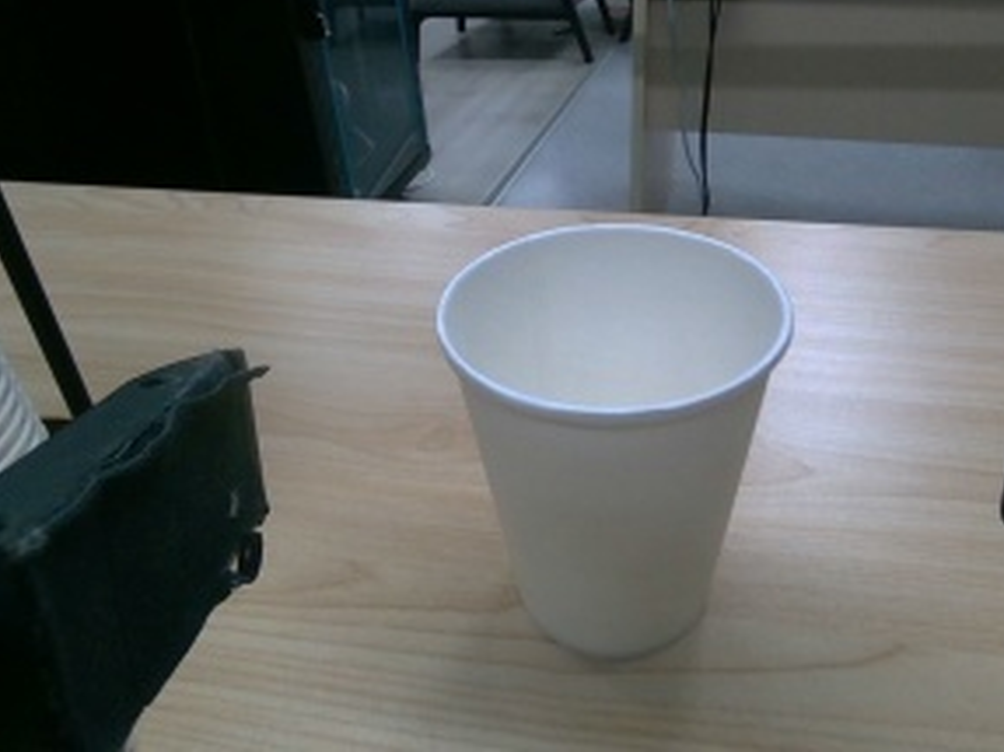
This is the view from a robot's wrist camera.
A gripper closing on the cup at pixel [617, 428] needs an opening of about 6.2cm.
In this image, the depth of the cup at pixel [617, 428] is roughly 13.7cm.
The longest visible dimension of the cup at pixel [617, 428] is 10.2cm.
